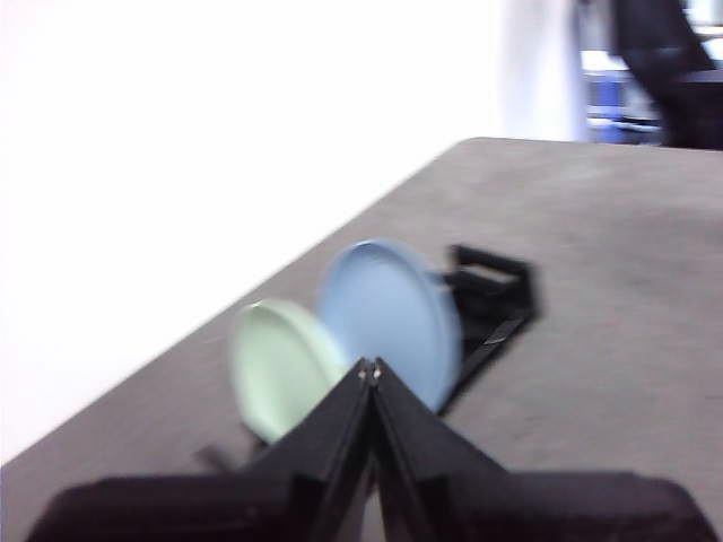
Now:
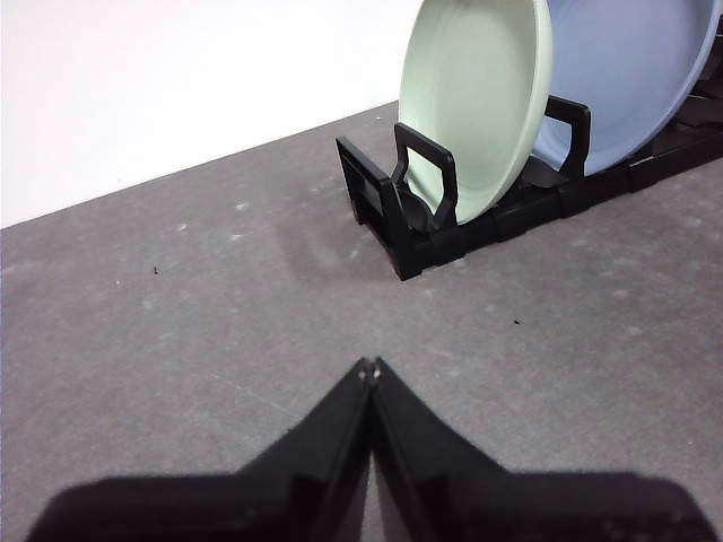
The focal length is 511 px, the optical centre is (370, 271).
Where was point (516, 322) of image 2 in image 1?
out of view
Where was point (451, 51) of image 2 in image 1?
[269, 357]
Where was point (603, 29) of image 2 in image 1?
[376, 306]
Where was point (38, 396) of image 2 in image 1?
out of view
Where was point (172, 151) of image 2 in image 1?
[3, 442]
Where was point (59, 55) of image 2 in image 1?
out of view
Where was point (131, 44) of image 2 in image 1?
out of view
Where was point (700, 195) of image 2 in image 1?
[473, 421]
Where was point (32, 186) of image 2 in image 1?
out of view
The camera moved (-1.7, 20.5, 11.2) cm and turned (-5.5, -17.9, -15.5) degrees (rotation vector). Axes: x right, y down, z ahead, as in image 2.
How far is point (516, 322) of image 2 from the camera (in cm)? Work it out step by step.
Match in image 1: out of view, so can't triangulate
Estimated depth ~ 30.8 cm
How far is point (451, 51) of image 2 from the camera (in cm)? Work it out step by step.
Match in image 1: (269, 357)
Lens distortion: small
With the camera's turn undone = (269, 357) rotated by (5.5, 17.9, 15.5) degrees = (416, 298)
Shift in y = 298 - 51 = 247 px
Pixels from centre = 298 - 271 = 27 px
Depth = (focal length * move down - pixels from centre * move ahead) / shift = (511 * 20.5 - 27 * 11.2) / 247 = (10475.5 - 302.4) / 247 = 10173.1 / 247 = 41.2 cm
